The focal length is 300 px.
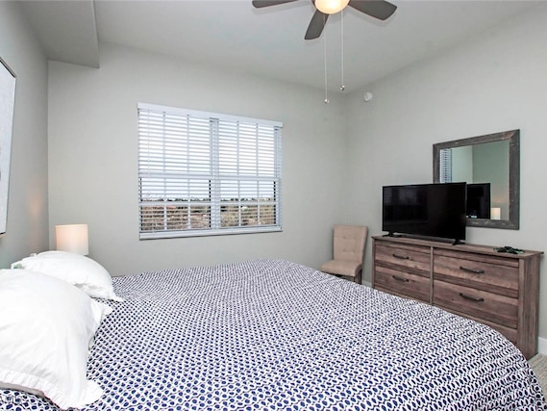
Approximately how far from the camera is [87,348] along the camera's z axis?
105 cm

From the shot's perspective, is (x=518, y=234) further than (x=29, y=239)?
Yes

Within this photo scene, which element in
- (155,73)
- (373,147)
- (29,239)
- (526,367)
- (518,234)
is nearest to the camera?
(526,367)

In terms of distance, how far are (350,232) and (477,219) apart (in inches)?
62.1

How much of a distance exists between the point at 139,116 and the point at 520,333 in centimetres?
402

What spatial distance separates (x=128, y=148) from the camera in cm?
313

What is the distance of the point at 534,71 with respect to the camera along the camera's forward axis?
2604 millimetres

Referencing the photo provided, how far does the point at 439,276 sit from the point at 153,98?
353 cm

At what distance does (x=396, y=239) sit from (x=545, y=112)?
1718mm

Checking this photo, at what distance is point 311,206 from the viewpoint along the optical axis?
4.29 m

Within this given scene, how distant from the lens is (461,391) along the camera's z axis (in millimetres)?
1091

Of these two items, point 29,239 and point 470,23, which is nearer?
point 29,239

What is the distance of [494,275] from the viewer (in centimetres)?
254

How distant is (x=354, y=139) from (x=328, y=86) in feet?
2.82

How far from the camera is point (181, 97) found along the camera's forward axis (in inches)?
134

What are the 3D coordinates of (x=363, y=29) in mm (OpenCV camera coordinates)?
(873, -1704, 2885)

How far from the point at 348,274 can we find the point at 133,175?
2789 mm

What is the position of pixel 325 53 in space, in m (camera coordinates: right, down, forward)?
(0.58, -1.72, 3.36)

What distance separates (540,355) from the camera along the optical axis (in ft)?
8.27

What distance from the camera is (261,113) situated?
3909 millimetres

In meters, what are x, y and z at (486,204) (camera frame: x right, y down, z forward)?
(2.08, -0.01, 2.93)

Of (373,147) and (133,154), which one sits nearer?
(133,154)

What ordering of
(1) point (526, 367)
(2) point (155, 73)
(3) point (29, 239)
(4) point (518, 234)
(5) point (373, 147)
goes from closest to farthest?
(1) point (526, 367), (3) point (29, 239), (4) point (518, 234), (2) point (155, 73), (5) point (373, 147)
